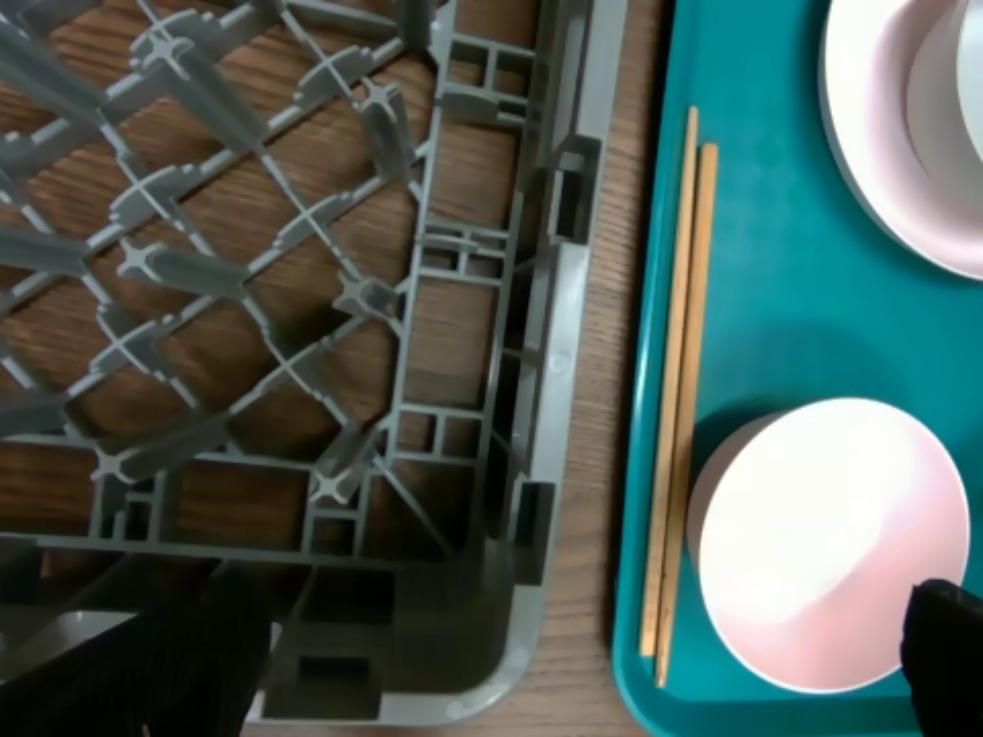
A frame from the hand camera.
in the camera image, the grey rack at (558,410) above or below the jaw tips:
above
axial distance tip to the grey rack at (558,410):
8.7 cm
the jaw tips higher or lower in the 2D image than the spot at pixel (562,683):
higher
